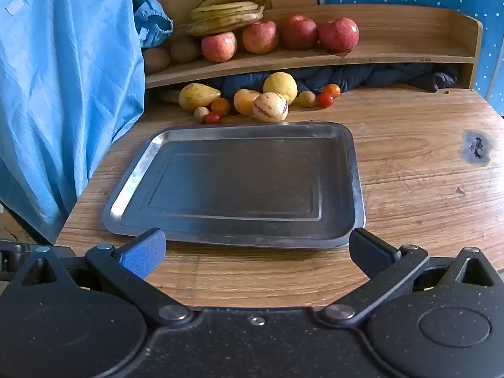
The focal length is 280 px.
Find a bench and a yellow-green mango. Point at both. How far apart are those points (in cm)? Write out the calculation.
Bench: at (424, 166), depth ≈ 31.9 cm
Yellow-green mango: at (197, 96), depth ≈ 47.3 cm
Gap in the image plane ≈ 34.1 cm
Depth gap = 47.3 - 31.9 = 15.4 cm
Distance = √(gap in the image plane² + depth gap²) = √(34.1² + 15.4²) = 37.4 cm
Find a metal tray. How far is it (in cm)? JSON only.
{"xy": [358, 189], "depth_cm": 29.8}
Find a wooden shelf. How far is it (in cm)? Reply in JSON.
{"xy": [386, 52], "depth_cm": 44.3}
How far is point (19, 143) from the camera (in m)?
0.304
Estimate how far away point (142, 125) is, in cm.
50.7
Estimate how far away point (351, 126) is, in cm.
40.8
